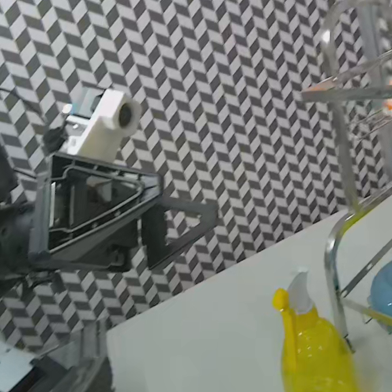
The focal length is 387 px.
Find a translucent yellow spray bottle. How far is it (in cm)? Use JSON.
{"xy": [320, 371], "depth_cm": 39.9}
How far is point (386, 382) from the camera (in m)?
0.455
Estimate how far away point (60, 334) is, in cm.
70.4
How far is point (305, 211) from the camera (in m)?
0.885
